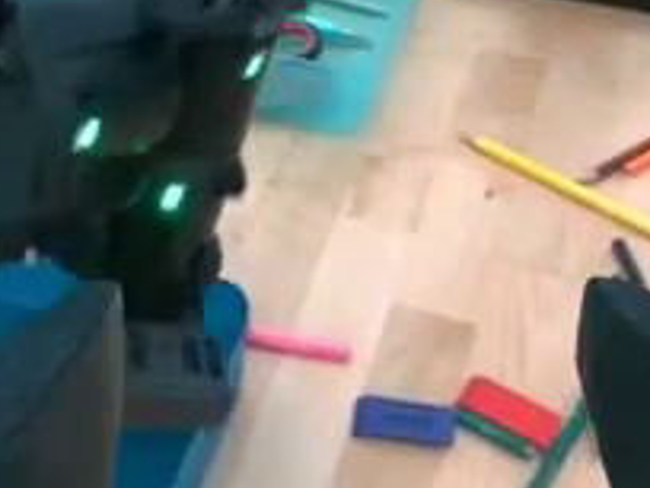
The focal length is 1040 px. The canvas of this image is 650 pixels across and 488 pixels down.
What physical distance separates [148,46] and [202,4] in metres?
0.022

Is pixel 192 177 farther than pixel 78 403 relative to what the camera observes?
Yes

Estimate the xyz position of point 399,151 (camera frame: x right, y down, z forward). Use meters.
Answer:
(0.046, -0.059, 0.650)

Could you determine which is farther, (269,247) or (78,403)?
(269,247)

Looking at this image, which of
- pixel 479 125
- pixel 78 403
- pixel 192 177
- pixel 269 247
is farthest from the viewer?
pixel 479 125

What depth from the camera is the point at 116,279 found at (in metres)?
0.405

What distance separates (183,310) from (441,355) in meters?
0.199

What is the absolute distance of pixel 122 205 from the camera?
1.256 ft

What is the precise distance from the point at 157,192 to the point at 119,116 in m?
0.065

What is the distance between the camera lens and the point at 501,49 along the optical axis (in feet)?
2.319

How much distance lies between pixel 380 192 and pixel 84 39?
1.110 ft

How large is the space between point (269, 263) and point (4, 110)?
0.285 m

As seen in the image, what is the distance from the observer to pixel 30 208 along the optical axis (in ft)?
1.175

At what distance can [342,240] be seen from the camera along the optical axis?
0.607m

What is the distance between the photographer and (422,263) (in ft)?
1.961

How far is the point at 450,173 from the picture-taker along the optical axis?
0.638m

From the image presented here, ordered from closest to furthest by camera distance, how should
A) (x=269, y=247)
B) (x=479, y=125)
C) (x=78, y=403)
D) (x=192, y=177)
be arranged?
1. (x=78, y=403)
2. (x=192, y=177)
3. (x=269, y=247)
4. (x=479, y=125)

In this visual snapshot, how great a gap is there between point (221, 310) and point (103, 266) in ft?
0.355

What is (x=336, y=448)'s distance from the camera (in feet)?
1.734

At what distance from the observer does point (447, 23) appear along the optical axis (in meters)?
0.721

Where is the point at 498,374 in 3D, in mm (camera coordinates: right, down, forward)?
(89, 67, 554)

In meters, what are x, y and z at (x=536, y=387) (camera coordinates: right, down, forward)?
(0.108, 0.073, 0.549)
